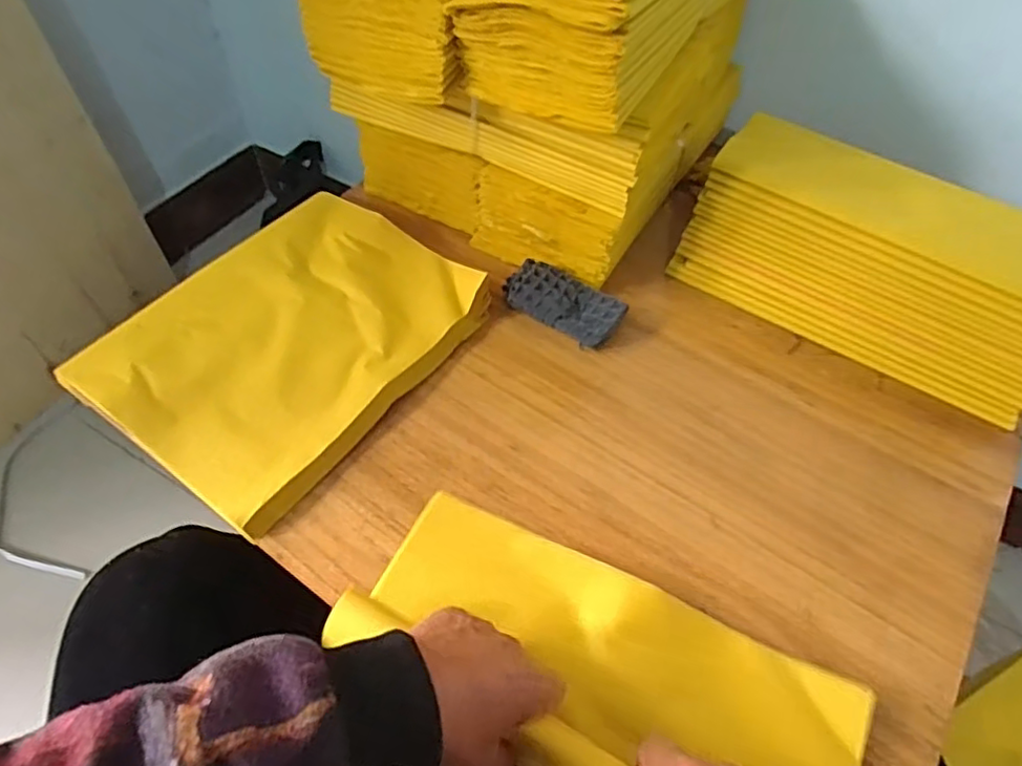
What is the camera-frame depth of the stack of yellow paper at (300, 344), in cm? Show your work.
Edges: (151, 459), (394, 225)
Real span across the line of sight: about 29.5 cm
Apparent span = sqrt((394 - 151)^2 + (459 - 225)^2) = 337 px
Focal length: about 640 px
Depth = focal length * real span / apparent span = 640 * 29.5 / 337 = 56.0 cm
